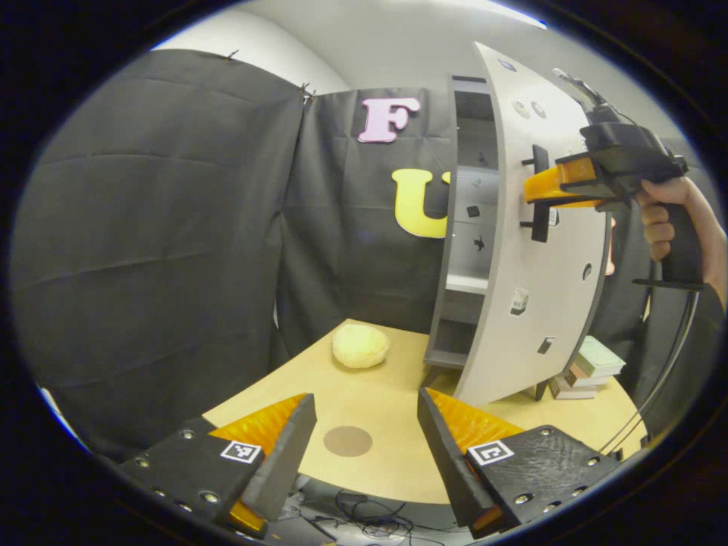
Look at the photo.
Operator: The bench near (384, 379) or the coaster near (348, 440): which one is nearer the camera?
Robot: I'd say the coaster.
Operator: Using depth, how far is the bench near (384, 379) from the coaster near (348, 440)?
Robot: 27.7 cm
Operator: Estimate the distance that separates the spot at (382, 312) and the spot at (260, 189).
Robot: About 83.1 cm.
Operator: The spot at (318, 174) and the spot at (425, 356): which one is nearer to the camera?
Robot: The spot at (425, 356) sits closer.
